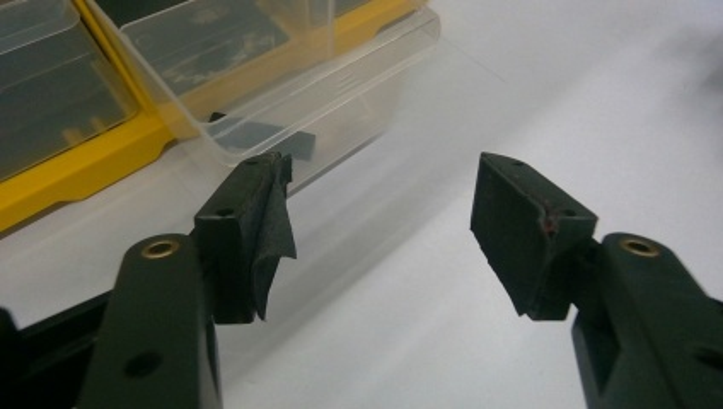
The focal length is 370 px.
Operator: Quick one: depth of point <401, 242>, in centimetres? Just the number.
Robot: 22.0
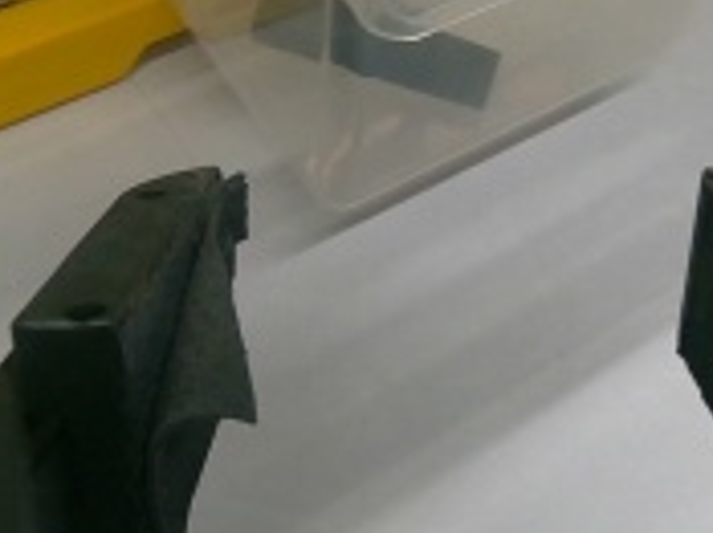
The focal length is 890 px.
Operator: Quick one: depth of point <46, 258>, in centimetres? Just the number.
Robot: 22.0
